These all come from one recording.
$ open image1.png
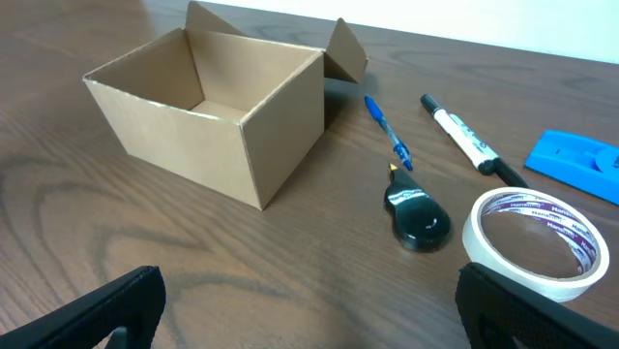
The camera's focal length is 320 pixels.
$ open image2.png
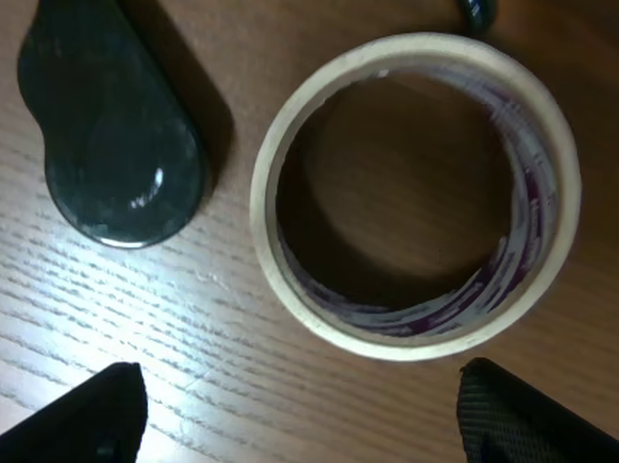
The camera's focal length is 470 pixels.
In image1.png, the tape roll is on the right.
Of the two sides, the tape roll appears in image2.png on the right.
